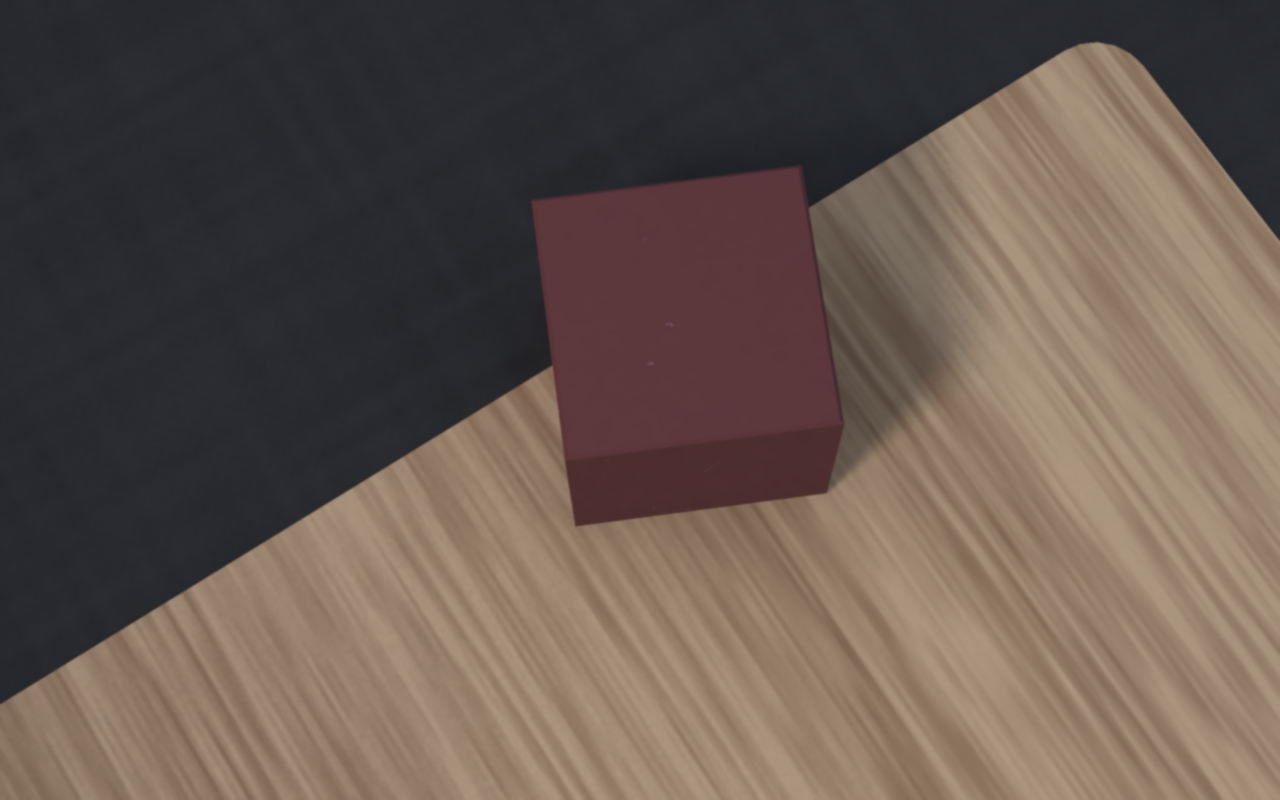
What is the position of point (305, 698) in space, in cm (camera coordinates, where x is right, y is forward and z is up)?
(-5.3, 36.9, -4.7)

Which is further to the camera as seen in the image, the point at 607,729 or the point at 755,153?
the point at 755,153

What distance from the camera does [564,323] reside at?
343 mm

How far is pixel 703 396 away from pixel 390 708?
7.5 cm

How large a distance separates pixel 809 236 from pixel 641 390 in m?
0.034

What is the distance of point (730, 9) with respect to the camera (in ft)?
1.322

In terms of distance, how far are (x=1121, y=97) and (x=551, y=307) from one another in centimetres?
11.5

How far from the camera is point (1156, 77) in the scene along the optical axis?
39.8cm

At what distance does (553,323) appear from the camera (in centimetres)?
34.3

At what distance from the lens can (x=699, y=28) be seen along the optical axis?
0.402m

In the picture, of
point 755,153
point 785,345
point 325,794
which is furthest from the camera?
point 755,153

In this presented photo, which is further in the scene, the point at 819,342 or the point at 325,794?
the point at 325,794

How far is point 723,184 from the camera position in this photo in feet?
1.145

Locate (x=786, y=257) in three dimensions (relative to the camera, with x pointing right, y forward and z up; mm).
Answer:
(22, 346, 21)

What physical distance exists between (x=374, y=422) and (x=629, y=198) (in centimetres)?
6.3

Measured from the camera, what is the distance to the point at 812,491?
374mm

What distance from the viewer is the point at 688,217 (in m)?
0.348

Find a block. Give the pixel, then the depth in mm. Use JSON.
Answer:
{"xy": [688, 345], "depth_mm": 342}
